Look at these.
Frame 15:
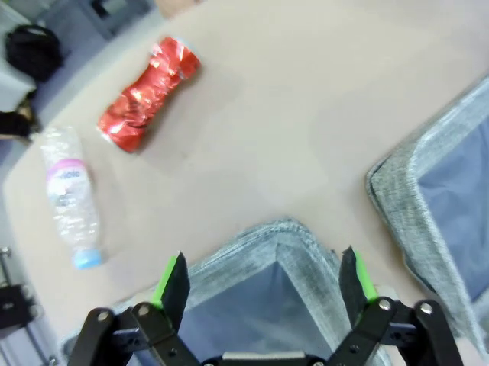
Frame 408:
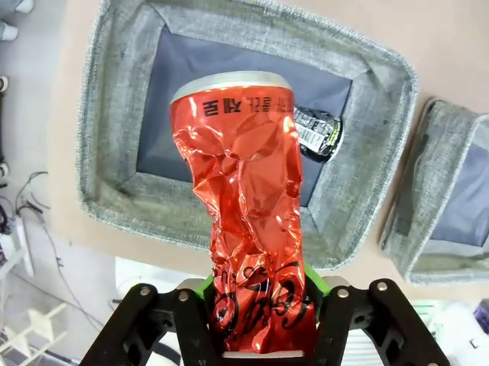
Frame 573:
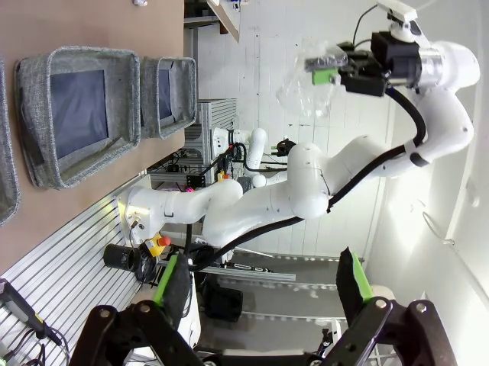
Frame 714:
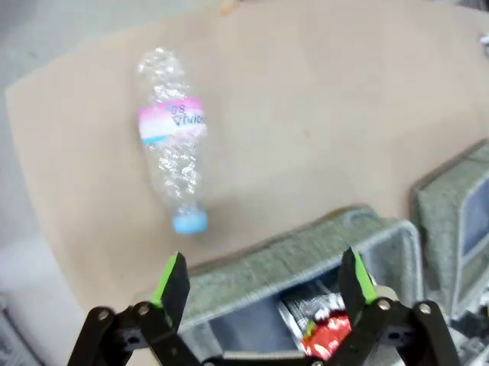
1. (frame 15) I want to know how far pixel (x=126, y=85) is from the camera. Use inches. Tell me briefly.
Looks like 11.9 inches.
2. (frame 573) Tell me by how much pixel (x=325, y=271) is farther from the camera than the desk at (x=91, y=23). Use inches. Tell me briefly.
Looks like 137.7 inches.
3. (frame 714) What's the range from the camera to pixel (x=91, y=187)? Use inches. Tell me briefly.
10.2 inches from the camera.
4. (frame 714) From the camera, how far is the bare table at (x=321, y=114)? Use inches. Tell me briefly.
Depth: 12.0 inches.
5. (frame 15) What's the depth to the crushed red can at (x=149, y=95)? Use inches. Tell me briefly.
9.9 inches or so.
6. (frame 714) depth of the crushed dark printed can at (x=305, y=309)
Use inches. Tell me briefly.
Close to 11.0 inches.
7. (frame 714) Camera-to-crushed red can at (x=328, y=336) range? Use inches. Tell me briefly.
Roughly 11.5 inches.
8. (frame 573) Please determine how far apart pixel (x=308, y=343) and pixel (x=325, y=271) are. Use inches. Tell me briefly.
I get 49.9 inches.
